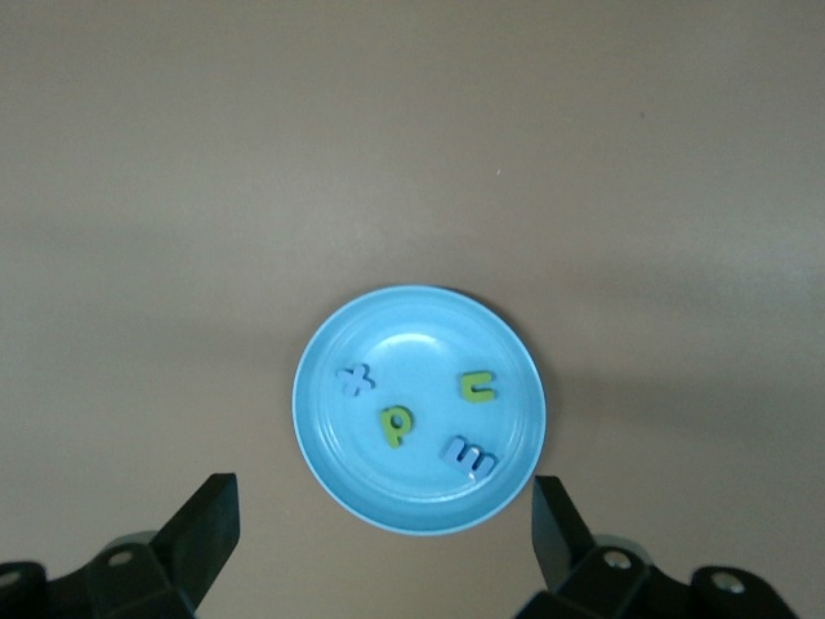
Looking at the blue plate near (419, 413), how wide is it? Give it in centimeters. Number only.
19.9

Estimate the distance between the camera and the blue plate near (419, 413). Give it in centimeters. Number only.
40.8

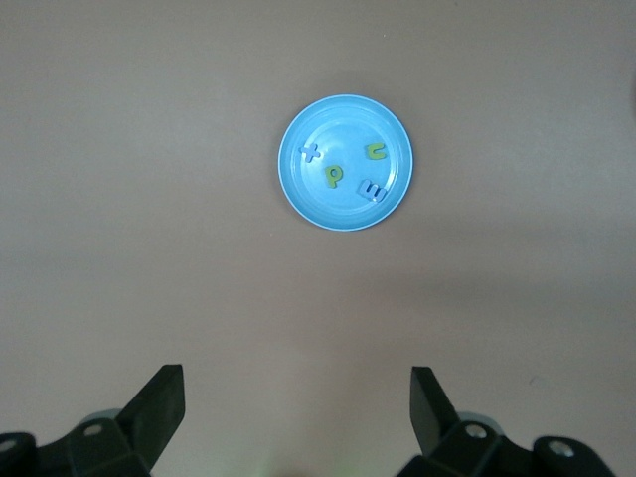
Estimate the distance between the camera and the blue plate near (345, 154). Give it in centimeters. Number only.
58.8

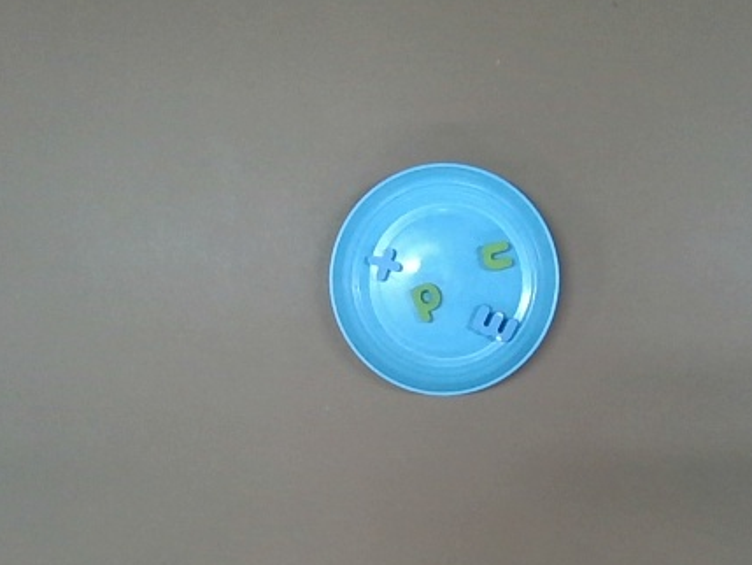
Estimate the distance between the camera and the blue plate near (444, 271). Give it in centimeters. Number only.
60.7

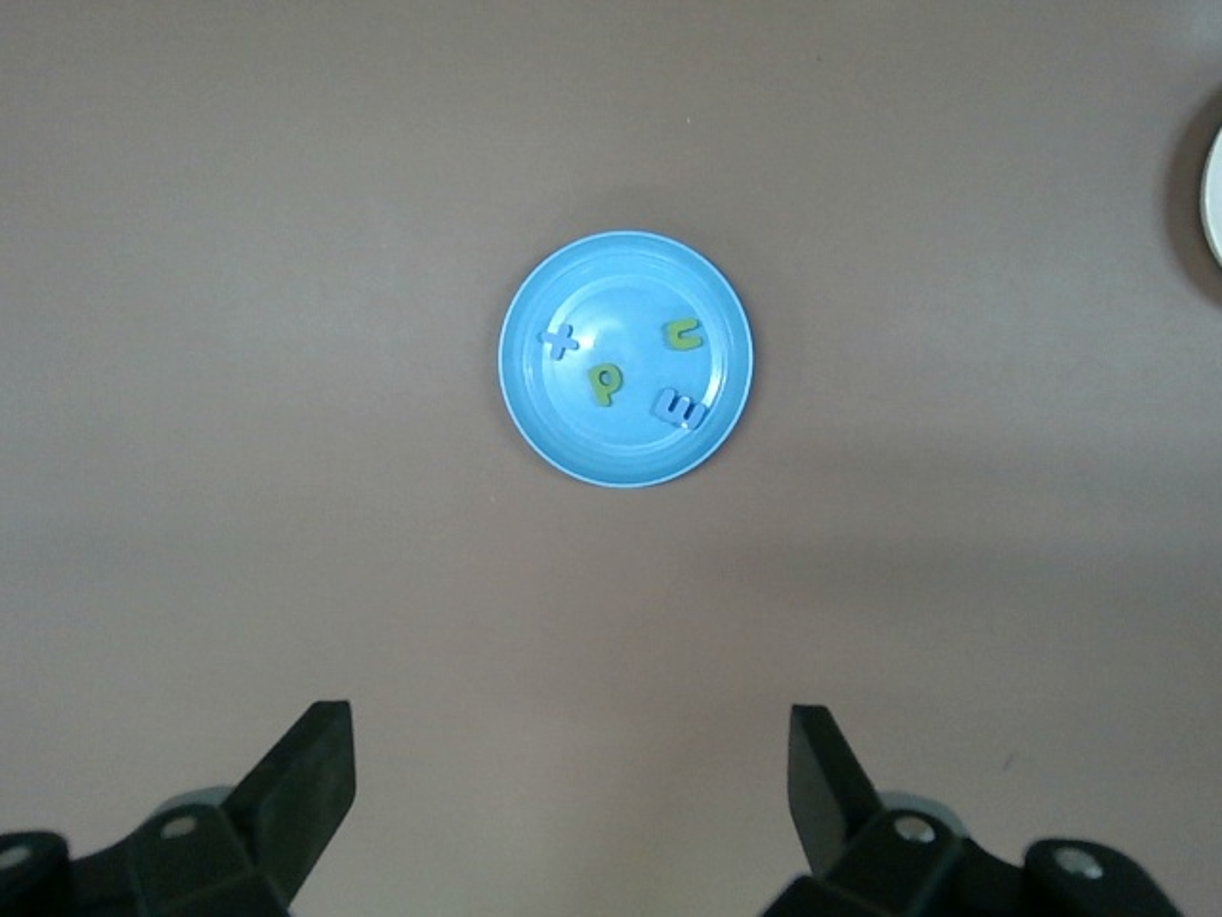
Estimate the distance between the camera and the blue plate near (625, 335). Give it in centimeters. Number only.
59.6

